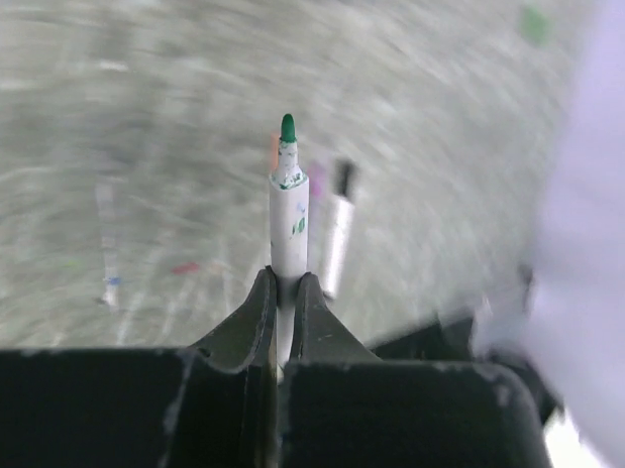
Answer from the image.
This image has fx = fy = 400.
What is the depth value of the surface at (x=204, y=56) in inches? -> 9.3 inches
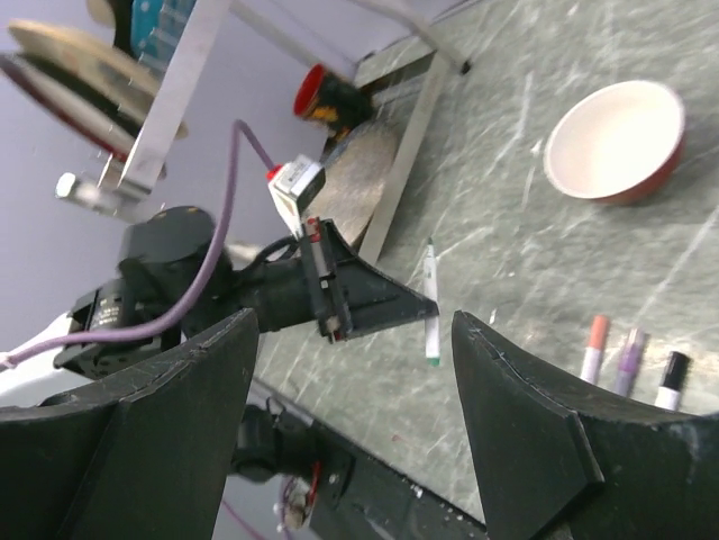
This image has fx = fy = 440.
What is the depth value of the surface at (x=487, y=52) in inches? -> 26.1 inches
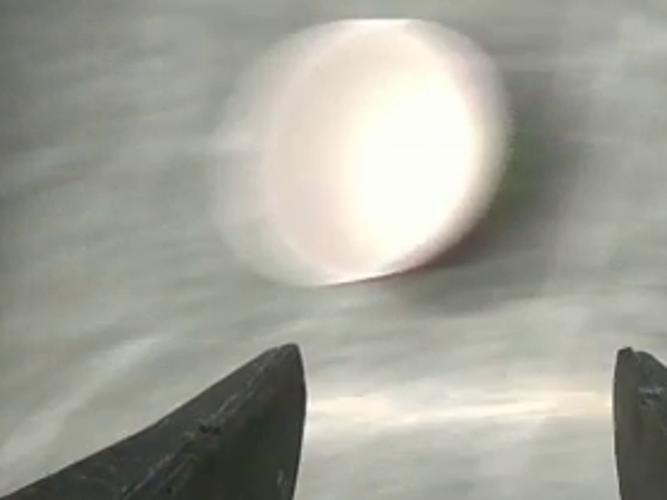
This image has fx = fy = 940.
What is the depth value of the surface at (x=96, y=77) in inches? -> 22.5 inches
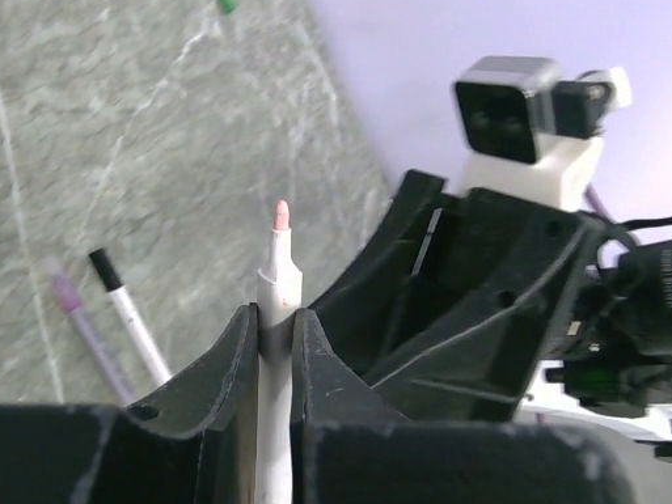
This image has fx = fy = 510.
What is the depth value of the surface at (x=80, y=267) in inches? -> 13.5 inches
